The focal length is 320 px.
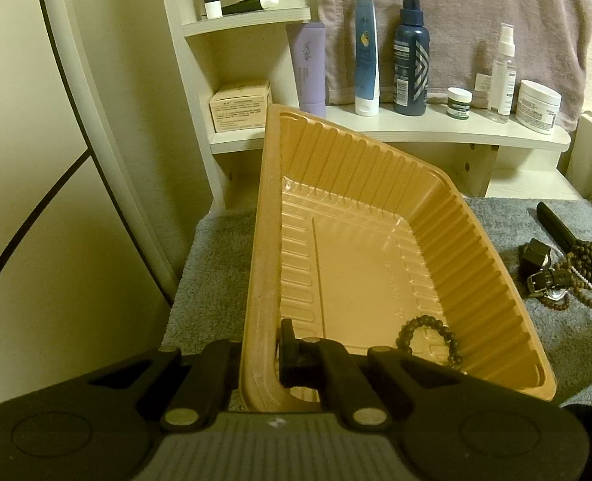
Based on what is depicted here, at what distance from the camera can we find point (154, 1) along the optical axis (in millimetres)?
291

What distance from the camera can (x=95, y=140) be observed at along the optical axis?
361 millimetres

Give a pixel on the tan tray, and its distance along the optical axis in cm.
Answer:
(499, 283), 21.5 cm

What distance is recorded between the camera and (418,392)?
66 millimetres

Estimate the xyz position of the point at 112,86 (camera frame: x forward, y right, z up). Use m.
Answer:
(0.357, -0.252, 0.219)

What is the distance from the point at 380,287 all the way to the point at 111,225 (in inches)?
14.59

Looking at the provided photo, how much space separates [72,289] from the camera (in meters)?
0.319

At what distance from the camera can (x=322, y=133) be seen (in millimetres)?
309

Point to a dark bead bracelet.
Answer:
(428,340)

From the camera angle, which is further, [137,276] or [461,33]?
[137,276]

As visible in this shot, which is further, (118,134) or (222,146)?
(118,134)

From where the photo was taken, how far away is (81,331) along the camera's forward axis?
0.327m

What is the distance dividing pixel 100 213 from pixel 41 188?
11.0 cm

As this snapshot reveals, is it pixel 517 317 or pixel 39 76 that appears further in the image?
pixel 39 76

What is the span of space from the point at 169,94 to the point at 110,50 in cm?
11.4

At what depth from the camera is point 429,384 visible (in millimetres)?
74

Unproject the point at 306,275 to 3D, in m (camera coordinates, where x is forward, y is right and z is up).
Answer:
(0.253, 0.008, -0.027)

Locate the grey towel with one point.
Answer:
(215, 267)

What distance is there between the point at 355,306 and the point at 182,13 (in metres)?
0.314

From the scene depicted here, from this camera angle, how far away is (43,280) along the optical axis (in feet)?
0.899
